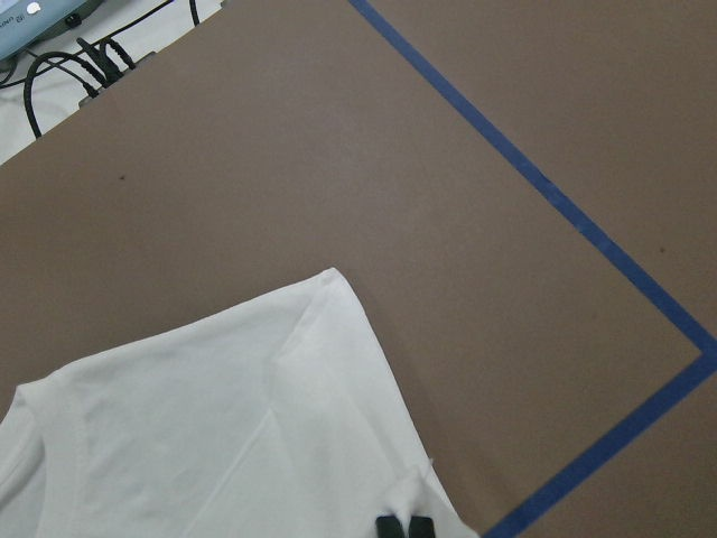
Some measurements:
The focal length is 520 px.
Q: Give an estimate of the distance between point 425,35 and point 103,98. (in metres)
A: 0.247
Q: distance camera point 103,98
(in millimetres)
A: 397
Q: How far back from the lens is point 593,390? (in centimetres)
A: 27.1
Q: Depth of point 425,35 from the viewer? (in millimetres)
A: 365
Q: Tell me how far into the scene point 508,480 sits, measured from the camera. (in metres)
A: 0.264
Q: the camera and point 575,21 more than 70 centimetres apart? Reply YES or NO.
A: NO
